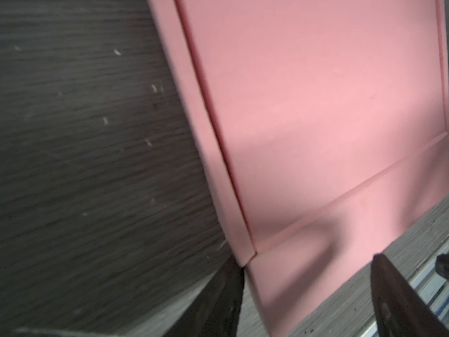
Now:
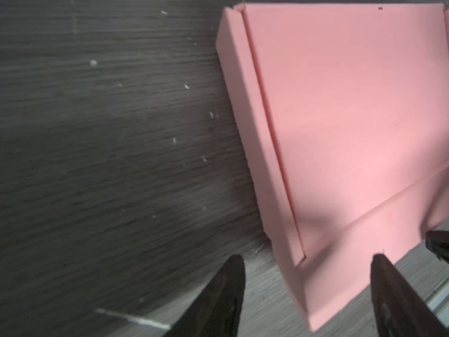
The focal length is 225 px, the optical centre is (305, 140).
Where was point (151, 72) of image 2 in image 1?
[63, 33]
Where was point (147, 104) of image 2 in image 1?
[62, 75]
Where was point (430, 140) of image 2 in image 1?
[413, 115]
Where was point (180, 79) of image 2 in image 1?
[108, 42]
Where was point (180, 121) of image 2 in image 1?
[112, 97]
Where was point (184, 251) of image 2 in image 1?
[130, 251]
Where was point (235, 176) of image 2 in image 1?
[191, 162]
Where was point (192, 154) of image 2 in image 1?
[132, 137]
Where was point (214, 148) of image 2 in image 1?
[160, 129]
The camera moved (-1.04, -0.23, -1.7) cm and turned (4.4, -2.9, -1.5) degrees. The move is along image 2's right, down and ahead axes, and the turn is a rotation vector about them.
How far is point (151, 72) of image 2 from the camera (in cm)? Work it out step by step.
In image 1: (63, 33)
Lens distortion: small, but non-square pixels can throw off triangulation
Depth ≈ 10.6 cm
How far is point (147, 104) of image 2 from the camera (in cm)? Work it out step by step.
In image 1: (62, 75)
Lens distortion: small
Without the rotation = (62, 75) rotated by (-4.4, 2.9, 1.5) degrees = (91, 90)
Parallax in x = 91 − 147 = -56 px
Pixels from centre = 91 − 305 = -214 px
Depth = (focal length × move right − pixels from centre × move ahead) / parallax = (225 × (-1.04) − (-214) × (-1.7)) / (-56) = (-234 − 363.8) / (-56) = -597.8 / (-56) = 10.7 cm
